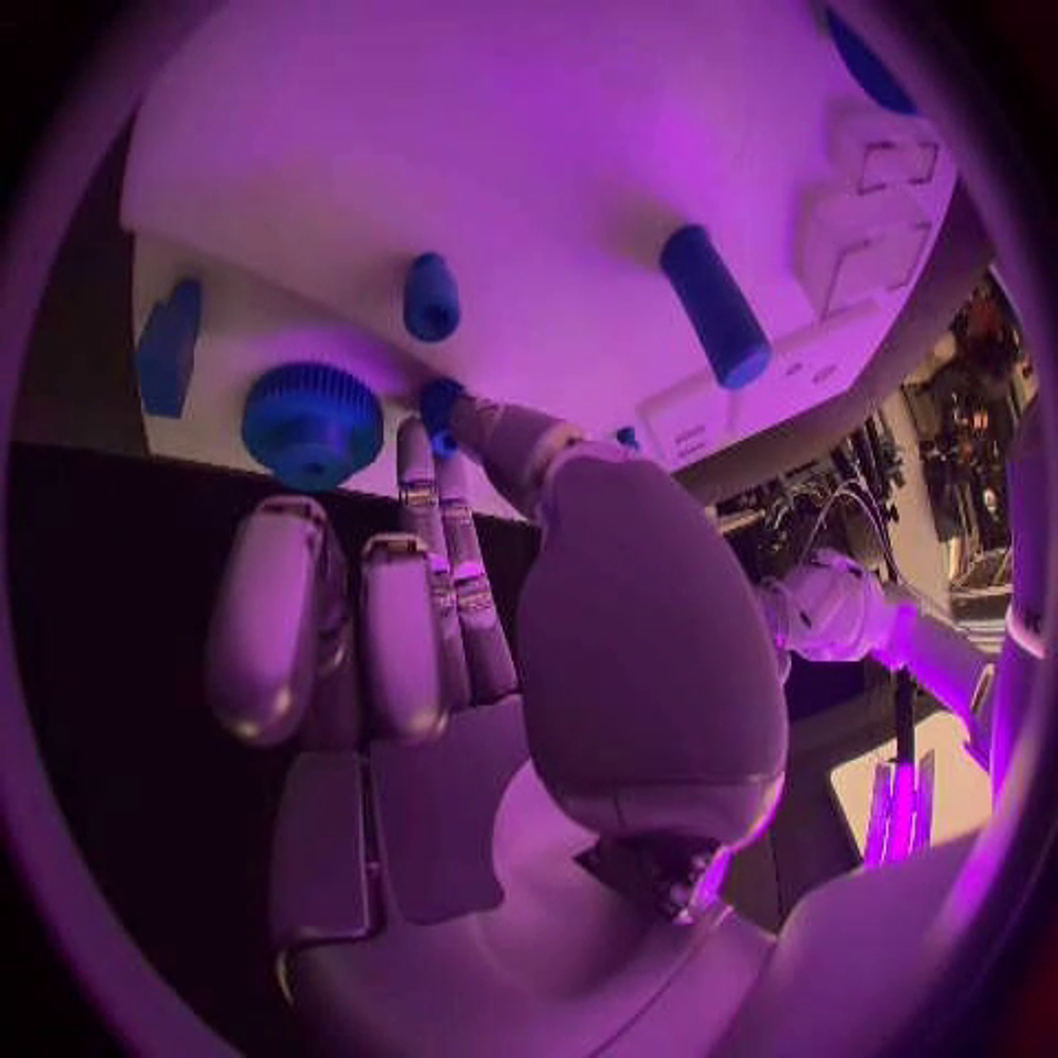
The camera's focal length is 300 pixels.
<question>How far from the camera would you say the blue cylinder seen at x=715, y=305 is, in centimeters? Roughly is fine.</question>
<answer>6 centimeters</answer>
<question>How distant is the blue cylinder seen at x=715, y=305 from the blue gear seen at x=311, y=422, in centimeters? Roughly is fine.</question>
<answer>13 centimeters</answer>
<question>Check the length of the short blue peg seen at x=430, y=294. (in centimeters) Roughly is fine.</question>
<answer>2 centimeters</answer>
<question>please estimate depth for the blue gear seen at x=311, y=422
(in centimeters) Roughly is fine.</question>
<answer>9 centimeters</answer>
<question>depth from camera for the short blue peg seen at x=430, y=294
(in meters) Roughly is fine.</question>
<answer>0.06 meters</answer>
